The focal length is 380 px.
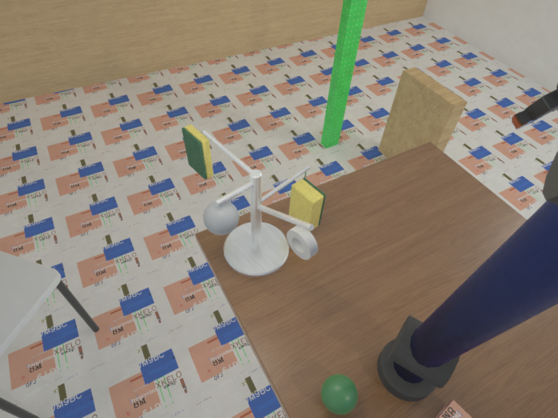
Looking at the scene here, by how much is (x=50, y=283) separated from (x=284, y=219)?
3.438 ft

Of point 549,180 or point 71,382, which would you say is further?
point 71,382

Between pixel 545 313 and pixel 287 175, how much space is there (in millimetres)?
1695

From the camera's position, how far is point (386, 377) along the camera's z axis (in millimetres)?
678

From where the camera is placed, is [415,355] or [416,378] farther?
[416,378]

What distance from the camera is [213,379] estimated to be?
1.559 meters

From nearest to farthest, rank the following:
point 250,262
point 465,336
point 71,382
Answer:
point 465,336 → point 250,262 → point 71,382

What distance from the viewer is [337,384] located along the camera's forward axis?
638 millimetres

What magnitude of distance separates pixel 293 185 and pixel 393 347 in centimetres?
37.7

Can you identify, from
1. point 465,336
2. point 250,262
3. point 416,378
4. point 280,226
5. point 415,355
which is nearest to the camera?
point 465,336

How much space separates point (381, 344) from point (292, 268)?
0.800ft

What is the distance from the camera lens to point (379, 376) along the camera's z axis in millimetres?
706

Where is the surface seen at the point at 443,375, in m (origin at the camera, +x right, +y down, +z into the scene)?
(0.258, 0.261, 0.586)

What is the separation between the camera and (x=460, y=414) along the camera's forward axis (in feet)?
2.115

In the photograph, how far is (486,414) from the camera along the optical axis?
675mm

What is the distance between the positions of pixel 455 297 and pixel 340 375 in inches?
12.59

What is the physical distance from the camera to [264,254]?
33.92 inches

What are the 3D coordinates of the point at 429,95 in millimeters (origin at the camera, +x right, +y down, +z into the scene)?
(805, -611, 2011)

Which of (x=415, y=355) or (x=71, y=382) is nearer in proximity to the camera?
(x=415, y=355)

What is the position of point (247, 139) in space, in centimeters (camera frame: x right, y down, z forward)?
(-21.3, -47.6, 257.6)

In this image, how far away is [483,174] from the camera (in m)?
2.440

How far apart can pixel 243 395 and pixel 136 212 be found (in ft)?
3.789

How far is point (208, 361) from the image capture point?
5.262 feet
